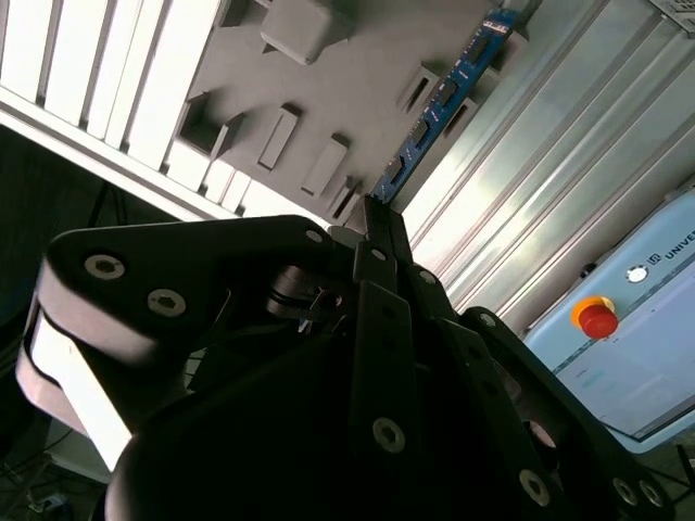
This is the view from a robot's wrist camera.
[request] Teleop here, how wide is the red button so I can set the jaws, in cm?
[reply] 2.9
